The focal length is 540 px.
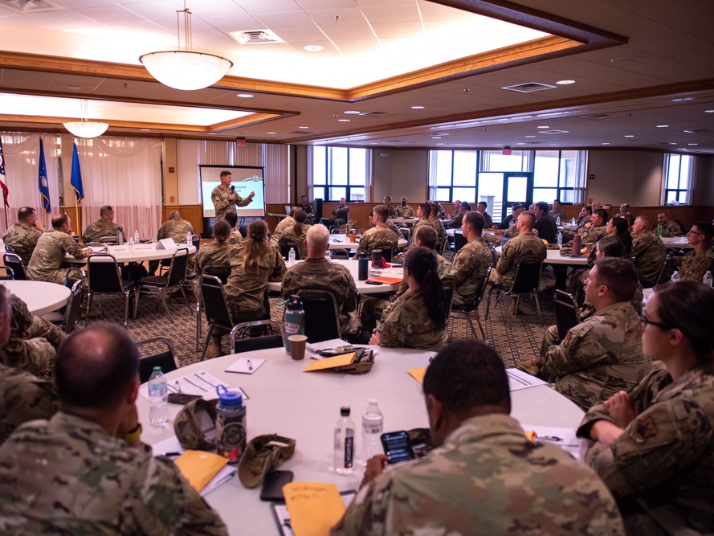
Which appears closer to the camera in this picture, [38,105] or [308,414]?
[308,414]

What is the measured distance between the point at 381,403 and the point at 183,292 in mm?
5795

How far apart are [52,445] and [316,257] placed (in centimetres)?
320

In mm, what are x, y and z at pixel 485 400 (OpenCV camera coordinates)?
(308, 318, 1298)

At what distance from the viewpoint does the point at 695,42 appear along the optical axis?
4.77 m

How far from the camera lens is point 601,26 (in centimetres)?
436

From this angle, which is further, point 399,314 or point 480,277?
point 480,277

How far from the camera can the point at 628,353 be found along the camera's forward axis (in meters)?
2.66

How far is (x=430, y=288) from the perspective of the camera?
309cm

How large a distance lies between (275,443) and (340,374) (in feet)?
2.70

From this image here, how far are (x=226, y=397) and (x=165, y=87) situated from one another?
21.0 ft

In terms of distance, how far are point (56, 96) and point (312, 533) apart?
8.30 metres

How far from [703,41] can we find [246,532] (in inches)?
211

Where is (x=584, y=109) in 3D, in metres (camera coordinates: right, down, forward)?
(3.70, -2.58, 8.87)

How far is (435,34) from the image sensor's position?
5933 millimetres

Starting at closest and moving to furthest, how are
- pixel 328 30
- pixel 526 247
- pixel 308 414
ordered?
pixel 308 414 < pixel 328 30 < pixel 526 247

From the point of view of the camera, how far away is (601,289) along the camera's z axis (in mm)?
2787

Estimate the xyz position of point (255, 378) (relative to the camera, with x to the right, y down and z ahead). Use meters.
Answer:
(-0.49, 0.53, 2.57)

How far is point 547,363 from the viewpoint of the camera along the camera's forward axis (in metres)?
2.87

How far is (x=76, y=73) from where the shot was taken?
19.9 ft

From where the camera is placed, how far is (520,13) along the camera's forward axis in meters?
3.92

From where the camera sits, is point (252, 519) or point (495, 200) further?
point (495, 200)

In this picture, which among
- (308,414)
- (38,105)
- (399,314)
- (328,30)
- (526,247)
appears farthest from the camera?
(38,105)
